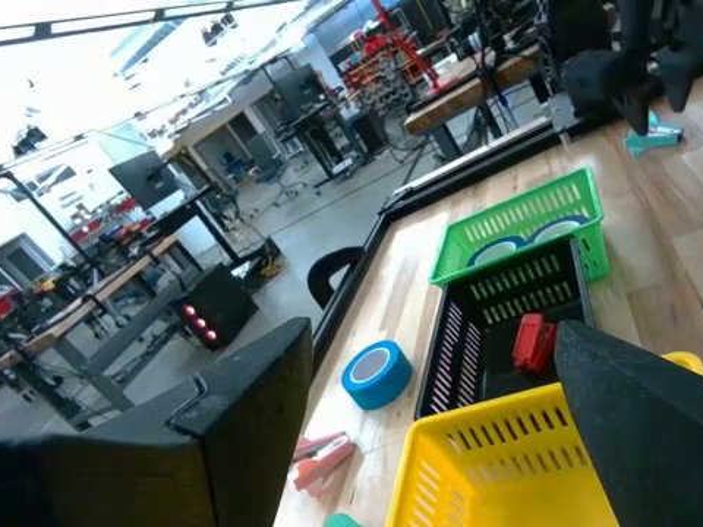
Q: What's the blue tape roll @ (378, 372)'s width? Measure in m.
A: approx. 0.058 m
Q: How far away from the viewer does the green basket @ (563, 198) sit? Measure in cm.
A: approx. 45.5 cm
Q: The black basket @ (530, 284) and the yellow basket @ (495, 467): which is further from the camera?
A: the black basket
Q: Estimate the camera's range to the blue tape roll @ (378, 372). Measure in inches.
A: approx. 16.1 in
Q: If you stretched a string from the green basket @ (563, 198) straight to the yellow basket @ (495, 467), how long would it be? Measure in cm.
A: approx. 27.7 cm
